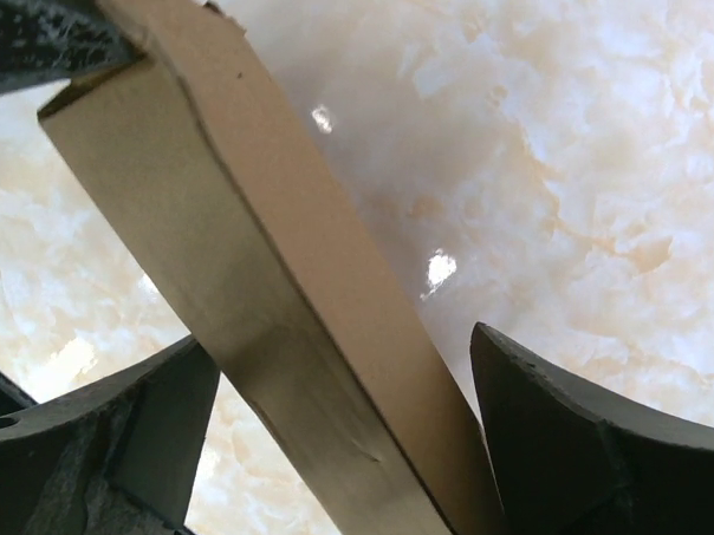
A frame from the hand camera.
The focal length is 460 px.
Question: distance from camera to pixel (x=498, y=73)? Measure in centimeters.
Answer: approx. 19.8 cm

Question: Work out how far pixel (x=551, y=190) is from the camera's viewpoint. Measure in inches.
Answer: approx. 8.3 in

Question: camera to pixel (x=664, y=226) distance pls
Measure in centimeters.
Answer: approx. 21.6 cm

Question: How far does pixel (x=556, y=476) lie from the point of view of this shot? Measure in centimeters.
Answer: approx. 8.6 cm

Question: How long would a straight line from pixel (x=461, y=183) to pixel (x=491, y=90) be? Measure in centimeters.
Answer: approx. 4.1 cm

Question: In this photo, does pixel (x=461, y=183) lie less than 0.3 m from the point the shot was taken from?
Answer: yes

